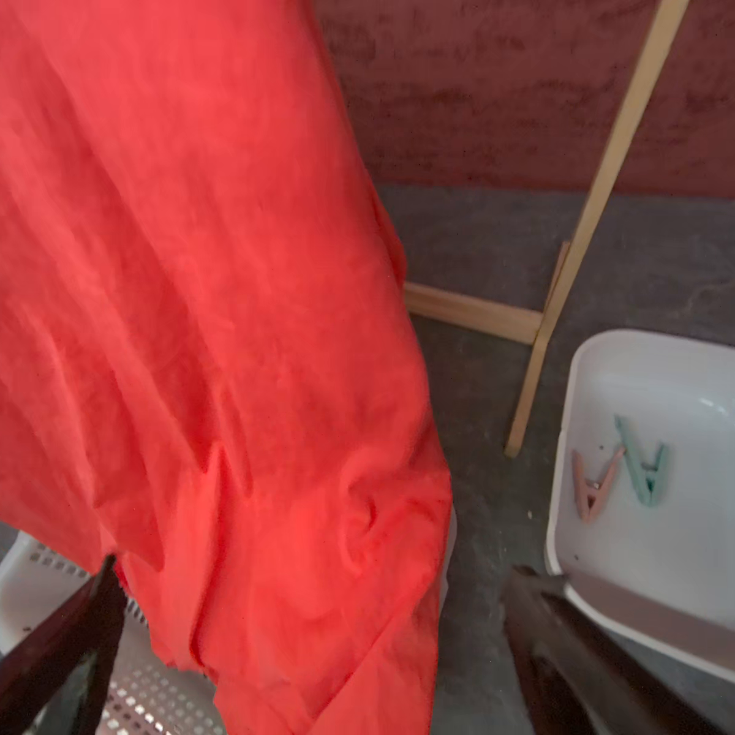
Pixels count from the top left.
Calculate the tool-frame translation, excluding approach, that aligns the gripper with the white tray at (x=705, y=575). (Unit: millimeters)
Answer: Right by 323 millimeters, then down by 210 millimeters.
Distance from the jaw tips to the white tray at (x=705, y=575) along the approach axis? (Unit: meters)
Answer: 0.17 meters.
